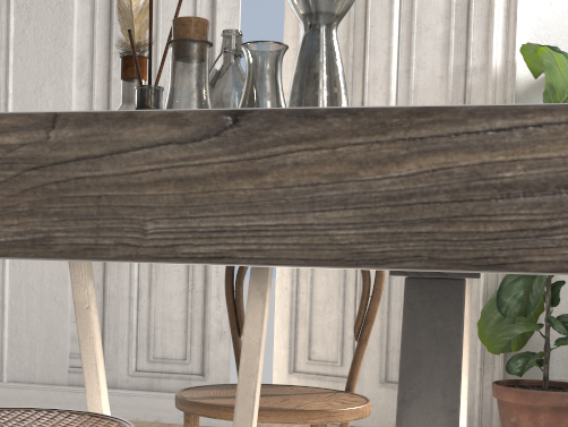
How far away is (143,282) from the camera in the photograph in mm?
4611

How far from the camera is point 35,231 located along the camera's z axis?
0.20 metres

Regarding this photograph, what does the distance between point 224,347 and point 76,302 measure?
2533 millimetres

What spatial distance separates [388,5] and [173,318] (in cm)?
170

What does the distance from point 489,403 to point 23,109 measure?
2505 mm

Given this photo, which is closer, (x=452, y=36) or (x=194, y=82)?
(x=194, y=82)

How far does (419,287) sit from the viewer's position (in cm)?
64

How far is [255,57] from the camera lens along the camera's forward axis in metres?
1.33

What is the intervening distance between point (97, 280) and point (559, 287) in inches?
80.6

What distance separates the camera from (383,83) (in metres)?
4.62

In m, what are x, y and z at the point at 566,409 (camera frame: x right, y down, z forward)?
(1.01, 0.71, 3.68)

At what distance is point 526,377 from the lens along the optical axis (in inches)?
167

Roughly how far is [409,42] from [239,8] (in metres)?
0.76

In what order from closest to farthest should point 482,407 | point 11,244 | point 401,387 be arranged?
point 11,244, point 401,387, point 482,407

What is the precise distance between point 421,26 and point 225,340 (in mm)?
1623

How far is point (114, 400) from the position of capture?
4.54 meters

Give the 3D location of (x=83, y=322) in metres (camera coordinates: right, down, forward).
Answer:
(-0.41, 0.22, 2.02)

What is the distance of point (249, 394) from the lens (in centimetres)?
181

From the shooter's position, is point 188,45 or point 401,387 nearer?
point 401,387

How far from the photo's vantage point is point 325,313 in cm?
474

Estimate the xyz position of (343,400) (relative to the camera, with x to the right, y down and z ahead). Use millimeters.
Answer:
(132, 413, 2216)

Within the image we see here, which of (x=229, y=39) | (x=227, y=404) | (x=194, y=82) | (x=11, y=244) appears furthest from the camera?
(x=227, y=404)
